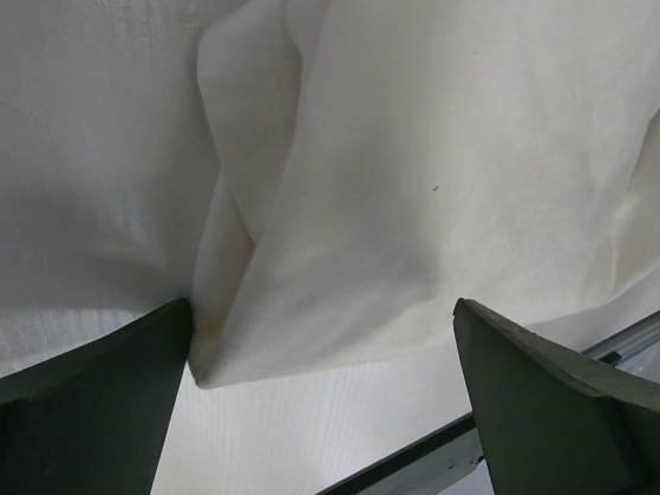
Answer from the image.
Identify the one closer to the camera: pixel [106, 213] or pixel [456, 266].
[A] pixel [106, 213]
[B] pixel [456, 266]
A
pixel [10, 411] further than 4cm from cam
[A] Yes
[B] No
A
Which object has the greater depth, pixel [350, 339] or pixel [61, 375]?
[A] pixel [350, 339]
[B] pixel [61, 375]
A
I'd like to know the distance between pixel [106, 213] and pixel [10, 411].
[A] 5.7cm
[B] 9.8cm
[C] 3.3cm
A
Pick the nearer of pixel [478, 373] and pixel [203, 83].
[A] pixel [478, 373]
[B] pixel [203, 83]
B
